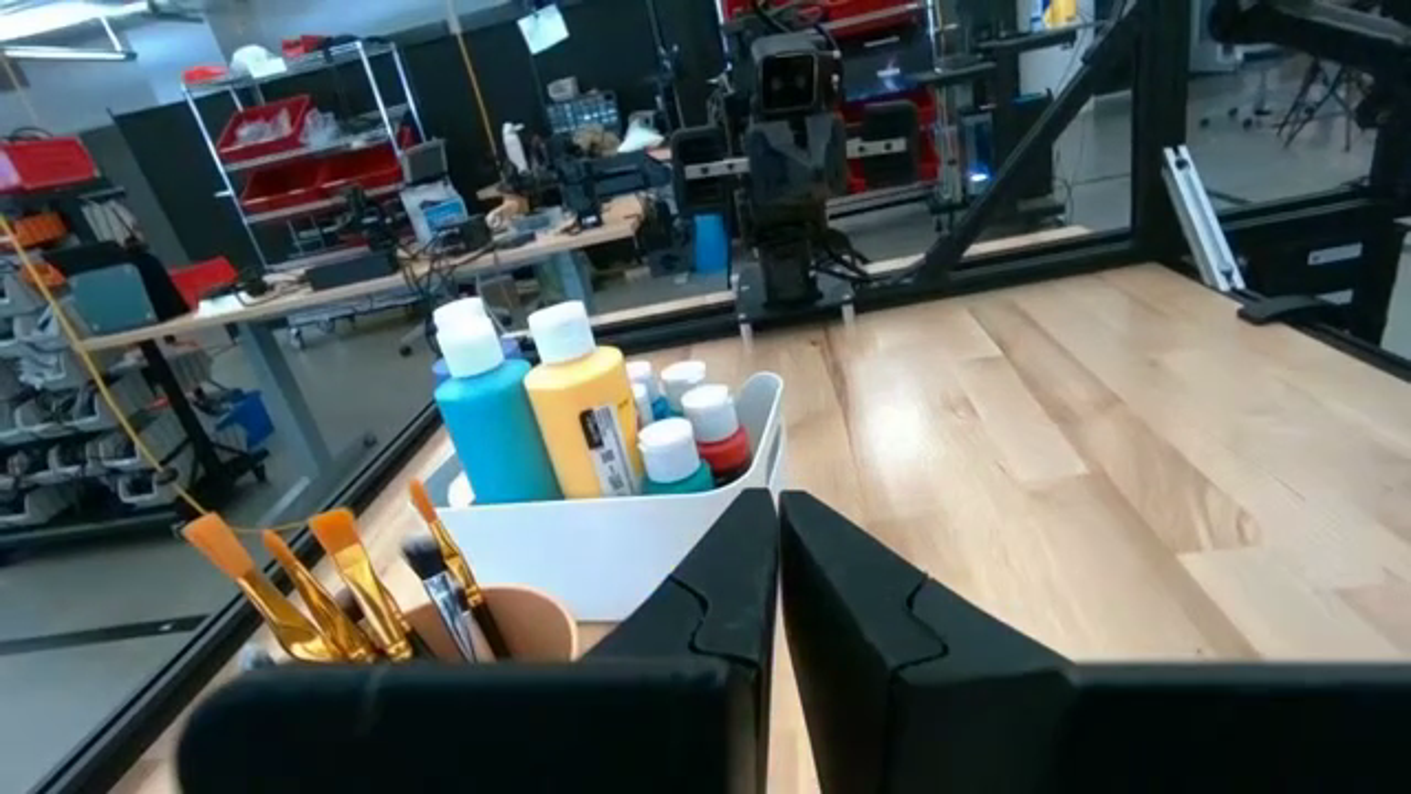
The breadth of the bottle cap @ (561,329) is about 2.6cm.
